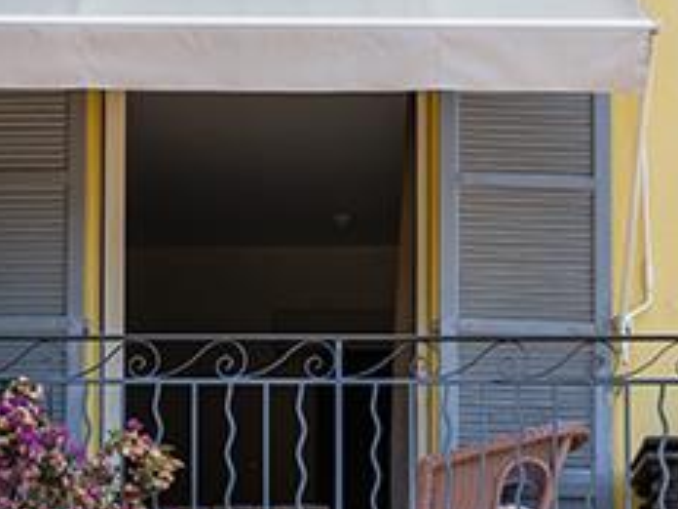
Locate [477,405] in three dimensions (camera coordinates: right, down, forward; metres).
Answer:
(0.51, 0.55, 14.62)

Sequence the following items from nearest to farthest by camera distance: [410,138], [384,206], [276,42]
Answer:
[276,42]
[410,138]
[384,206]

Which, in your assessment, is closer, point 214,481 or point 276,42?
point 276,42

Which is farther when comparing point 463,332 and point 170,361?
point 170,361

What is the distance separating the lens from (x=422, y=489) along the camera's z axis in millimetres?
13941

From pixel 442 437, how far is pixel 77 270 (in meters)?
1.48

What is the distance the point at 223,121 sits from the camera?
17132 mm

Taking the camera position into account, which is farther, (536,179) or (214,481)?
(214,481)

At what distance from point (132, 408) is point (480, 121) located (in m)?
2.77

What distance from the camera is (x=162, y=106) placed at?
660 inches

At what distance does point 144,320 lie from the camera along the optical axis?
2164 cm

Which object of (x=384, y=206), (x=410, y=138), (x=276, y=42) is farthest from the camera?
(x=384, y=206)

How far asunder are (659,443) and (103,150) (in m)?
2.57

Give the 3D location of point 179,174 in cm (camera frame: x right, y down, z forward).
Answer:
(-73, -37, 1849)

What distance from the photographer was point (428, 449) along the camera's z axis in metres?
14.6

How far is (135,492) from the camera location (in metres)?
13.4

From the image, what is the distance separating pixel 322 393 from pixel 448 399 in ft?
21.9

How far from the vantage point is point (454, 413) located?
47.9 ft

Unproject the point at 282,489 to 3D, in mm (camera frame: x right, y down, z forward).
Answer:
(-318, 1312, 22362)

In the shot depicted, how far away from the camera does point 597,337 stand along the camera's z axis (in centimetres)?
1356

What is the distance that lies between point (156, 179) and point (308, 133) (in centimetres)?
154

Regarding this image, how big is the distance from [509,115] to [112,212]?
5.00ft

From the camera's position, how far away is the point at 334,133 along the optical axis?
1731cm
